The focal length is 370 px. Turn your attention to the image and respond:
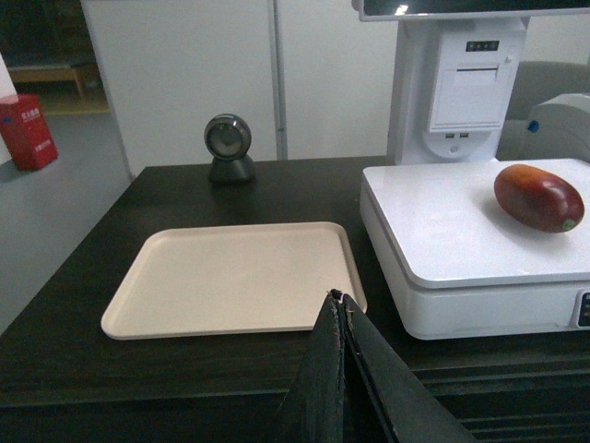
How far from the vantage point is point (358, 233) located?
1.884 ft

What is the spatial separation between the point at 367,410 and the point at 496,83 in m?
0.619

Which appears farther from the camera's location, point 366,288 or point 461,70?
point 461,70

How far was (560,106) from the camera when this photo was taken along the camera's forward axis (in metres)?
0.630

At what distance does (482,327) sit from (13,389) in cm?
46.4

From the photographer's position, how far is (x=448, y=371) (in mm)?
358

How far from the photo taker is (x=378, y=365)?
0.073 metres

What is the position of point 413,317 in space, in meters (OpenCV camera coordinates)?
(0.106, 0.086, 0.363)

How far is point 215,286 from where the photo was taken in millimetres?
481

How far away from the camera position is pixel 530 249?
37.7cm

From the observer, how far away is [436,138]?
0.620 m

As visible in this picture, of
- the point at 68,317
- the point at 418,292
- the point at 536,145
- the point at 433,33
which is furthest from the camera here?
the point at 536,145

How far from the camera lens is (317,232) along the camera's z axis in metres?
0.581

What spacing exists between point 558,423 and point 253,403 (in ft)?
1.062

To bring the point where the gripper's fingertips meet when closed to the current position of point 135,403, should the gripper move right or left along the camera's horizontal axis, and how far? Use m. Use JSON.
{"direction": "left", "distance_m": 0.172}

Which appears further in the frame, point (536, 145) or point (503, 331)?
point (536, 145)

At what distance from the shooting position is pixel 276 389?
355 millimetres

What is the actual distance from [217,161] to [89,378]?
0.482 m

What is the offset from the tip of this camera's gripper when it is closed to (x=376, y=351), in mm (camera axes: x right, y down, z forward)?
(6, 3, -24)

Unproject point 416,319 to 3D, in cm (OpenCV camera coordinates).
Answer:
(10.9, 8.9, 36.1)

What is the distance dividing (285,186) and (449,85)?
341mm

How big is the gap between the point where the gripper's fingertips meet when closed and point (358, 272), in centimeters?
39.8

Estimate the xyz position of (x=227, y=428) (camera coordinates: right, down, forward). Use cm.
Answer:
(-7.9, 20.4, 37.5)

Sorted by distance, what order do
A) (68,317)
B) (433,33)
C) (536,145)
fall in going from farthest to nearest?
(536,145), (433,33), (68,317)

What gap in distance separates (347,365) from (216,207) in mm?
620

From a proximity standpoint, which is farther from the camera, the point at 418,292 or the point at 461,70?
the point at 461,70

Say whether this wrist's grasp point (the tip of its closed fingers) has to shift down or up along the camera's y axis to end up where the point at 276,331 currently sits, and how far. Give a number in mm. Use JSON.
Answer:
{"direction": "down", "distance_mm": 90}
